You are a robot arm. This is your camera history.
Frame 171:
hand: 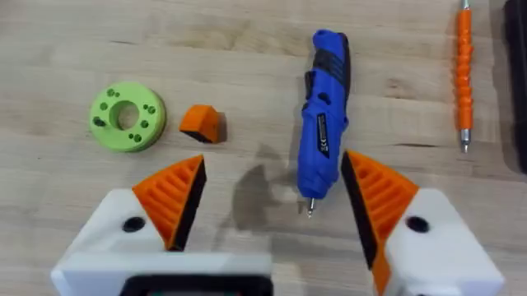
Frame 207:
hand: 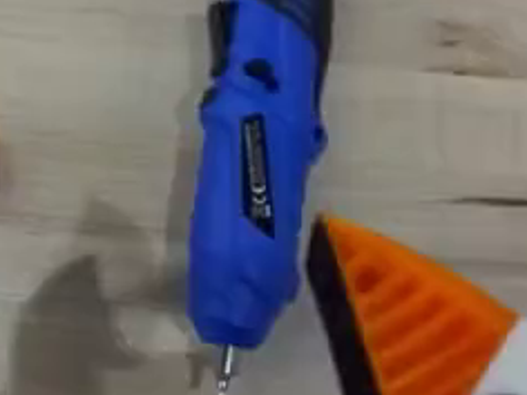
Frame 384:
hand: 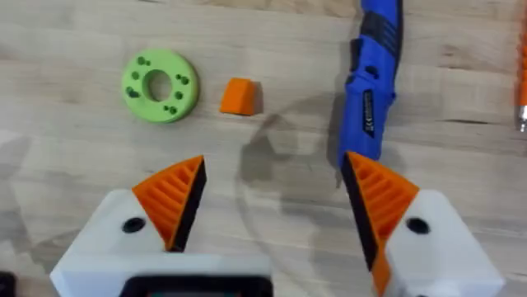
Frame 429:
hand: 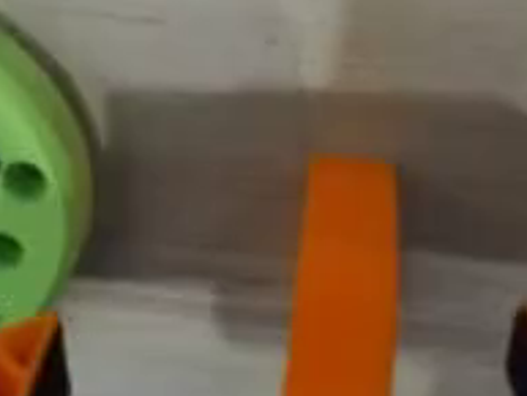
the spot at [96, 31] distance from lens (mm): 224
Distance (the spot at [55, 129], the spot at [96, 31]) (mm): 24
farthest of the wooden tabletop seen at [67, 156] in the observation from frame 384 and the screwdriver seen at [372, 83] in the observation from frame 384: wooden tabletop
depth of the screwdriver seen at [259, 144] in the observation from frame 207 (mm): 346
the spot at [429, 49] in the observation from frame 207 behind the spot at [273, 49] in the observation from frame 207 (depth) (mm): 54
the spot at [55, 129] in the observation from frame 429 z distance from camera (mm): 219
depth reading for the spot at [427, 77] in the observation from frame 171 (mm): 392
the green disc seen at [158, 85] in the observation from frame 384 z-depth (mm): 376
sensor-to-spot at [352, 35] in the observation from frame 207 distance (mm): 408
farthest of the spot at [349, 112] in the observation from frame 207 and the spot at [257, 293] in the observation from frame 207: spot at [349, 112] in the observation from frame 207
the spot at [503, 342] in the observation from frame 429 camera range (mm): 250
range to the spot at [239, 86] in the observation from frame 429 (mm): 227
